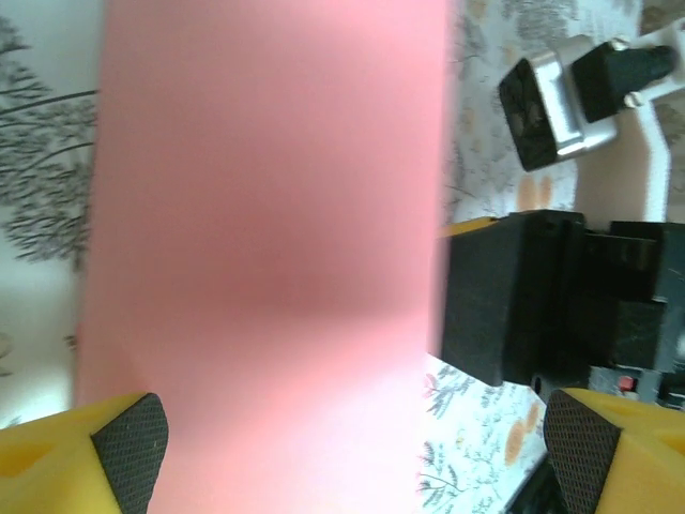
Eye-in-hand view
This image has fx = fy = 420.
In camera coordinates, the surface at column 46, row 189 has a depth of 9.9 cm.
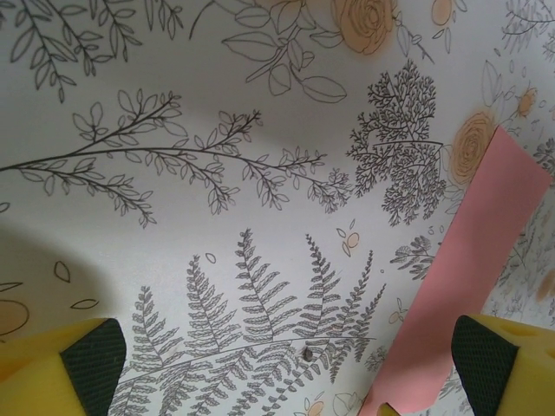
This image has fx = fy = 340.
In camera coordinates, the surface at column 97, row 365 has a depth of 8.3 cm.
